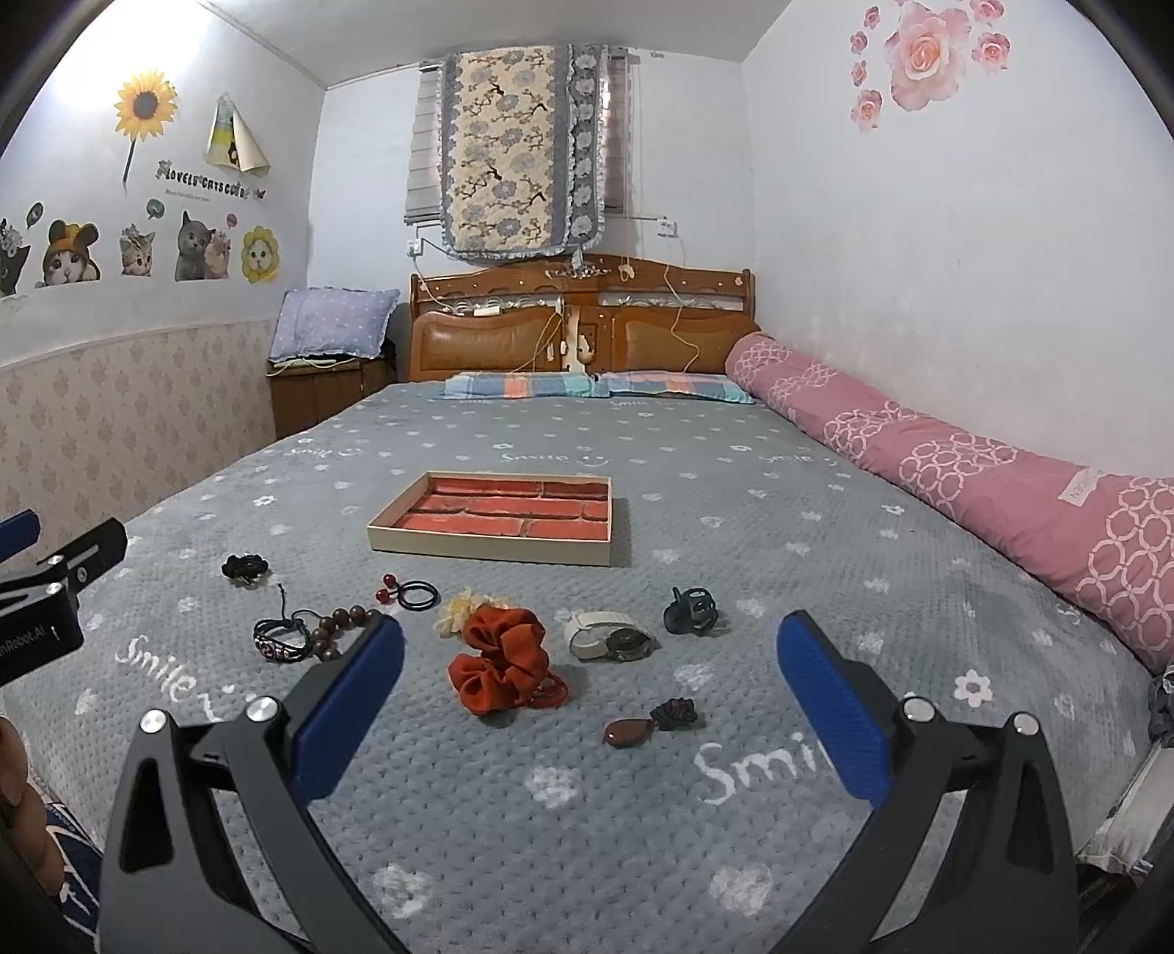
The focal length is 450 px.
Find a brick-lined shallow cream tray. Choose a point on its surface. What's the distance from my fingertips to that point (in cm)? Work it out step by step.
Where the fingertips would meet: pixel (591, 607), depth ≈ 12.9 cm
Brick-lined shallow cream tray: pixel (523, 518), depth ≈ 68.3 cm
Forward = object depth - fingertip depth = 68.3 - 12.9 = 55.4 cm
Right of the fingertips ≈ -9.9 cm
Down from the fingertips ≈ 1.8 cm
Straight-line distance = √(forward² + right² + down²) = √(55.4² + (-9.9)² + 1.8²) = 56.3 cm
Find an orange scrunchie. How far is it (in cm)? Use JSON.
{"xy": [507, 677], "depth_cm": 32.5}
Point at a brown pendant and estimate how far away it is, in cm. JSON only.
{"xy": [621, 733], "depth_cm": 29.6}
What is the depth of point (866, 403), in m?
1.11
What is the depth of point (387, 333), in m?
2.16
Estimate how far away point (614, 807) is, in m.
0.24
